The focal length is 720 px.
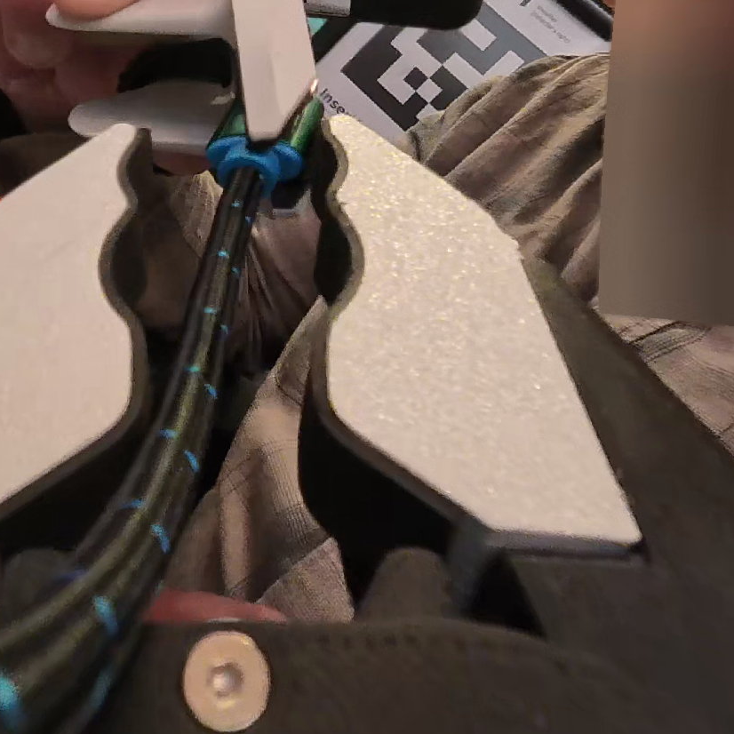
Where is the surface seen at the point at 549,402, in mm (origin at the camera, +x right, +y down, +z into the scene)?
(18, 2, 81)

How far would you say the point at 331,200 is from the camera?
0.102m

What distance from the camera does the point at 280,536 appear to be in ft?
1.040

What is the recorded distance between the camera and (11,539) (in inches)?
2.54

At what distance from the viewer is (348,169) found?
107 mm

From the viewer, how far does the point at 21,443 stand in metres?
0.068

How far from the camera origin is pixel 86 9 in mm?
135

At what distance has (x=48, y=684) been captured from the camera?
0.171ft

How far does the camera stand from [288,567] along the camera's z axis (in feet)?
1.010

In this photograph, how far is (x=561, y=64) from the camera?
1.366 feet

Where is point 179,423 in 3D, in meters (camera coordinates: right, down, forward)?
(-0.020, 0.005, 0.077)
